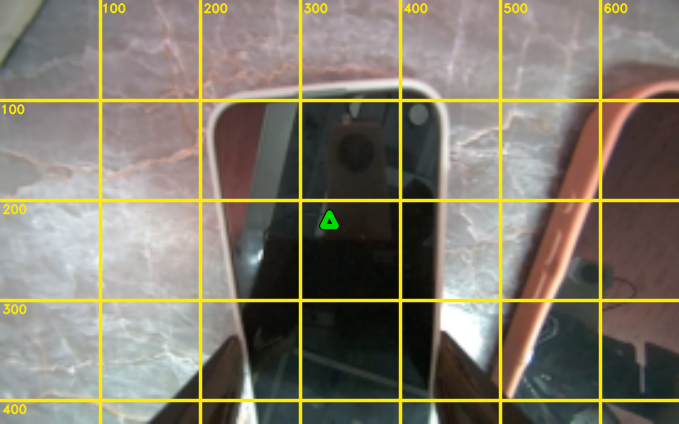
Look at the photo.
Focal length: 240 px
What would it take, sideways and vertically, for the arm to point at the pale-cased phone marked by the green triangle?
About 0.2 cm to the left and 4.8 cm up.
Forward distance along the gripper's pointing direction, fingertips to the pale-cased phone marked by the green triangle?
I'd say 0.9 cm.
